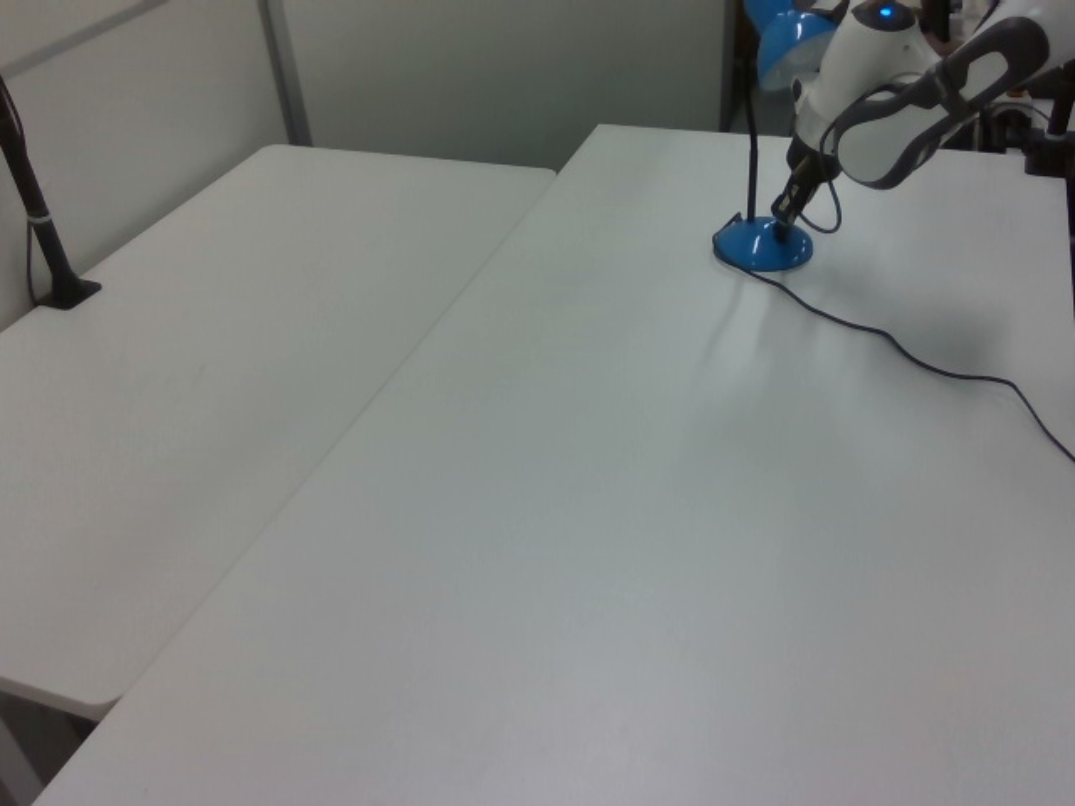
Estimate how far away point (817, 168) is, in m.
1.301
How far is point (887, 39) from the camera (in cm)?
113.1
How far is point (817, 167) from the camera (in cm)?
129.9
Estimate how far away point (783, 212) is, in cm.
134.7
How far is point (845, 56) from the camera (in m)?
1.166
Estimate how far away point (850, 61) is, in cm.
116.4
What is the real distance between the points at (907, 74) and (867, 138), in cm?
11.3
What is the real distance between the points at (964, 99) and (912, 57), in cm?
13.7
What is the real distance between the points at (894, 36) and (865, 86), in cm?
6.6
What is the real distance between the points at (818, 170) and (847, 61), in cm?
16.5
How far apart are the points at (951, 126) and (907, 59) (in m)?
0.134
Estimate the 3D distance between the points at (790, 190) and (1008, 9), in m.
0.393
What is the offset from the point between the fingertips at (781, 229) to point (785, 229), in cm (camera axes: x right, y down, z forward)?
0.0, 0.3, -1.8
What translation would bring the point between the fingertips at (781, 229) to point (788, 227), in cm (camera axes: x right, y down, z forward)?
0.5, 0.1, -1.8
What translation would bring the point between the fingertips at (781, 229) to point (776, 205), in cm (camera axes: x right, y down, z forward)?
-3.1, -1.3, -10.3
